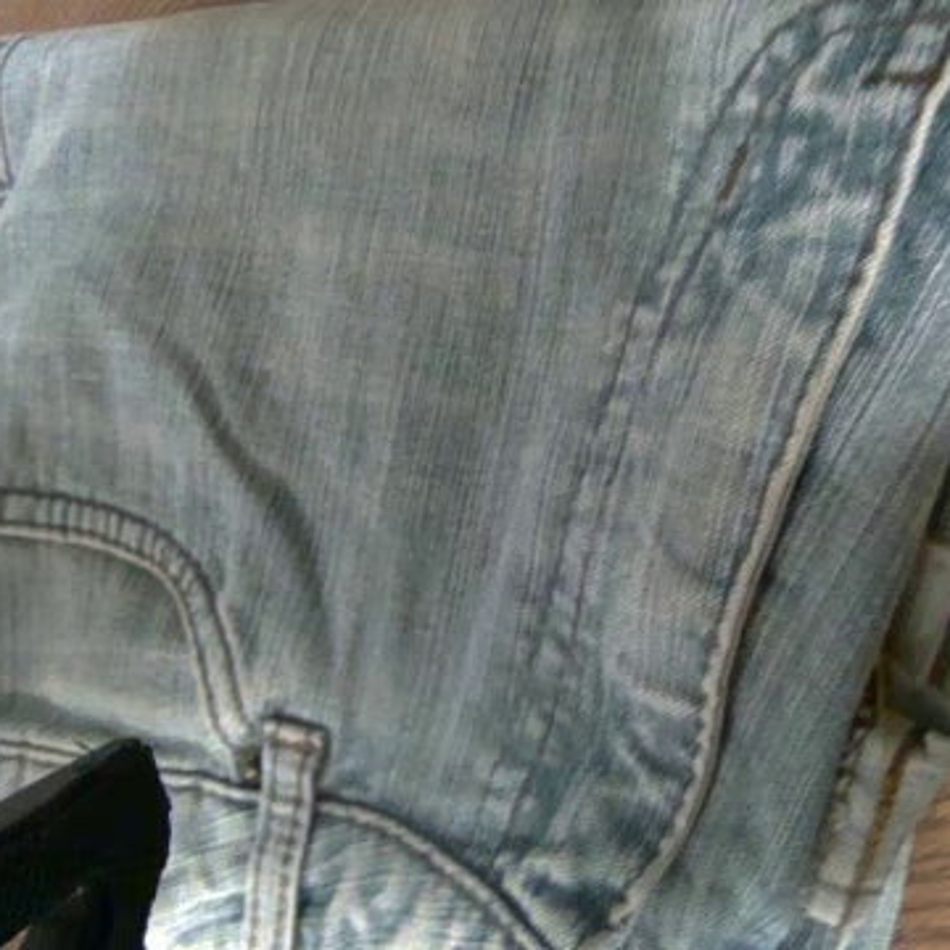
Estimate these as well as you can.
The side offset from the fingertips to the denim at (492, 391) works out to 1.4 centimeters to the left.
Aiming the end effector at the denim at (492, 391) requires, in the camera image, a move up.
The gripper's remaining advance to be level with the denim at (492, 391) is 6.9 centimeters.
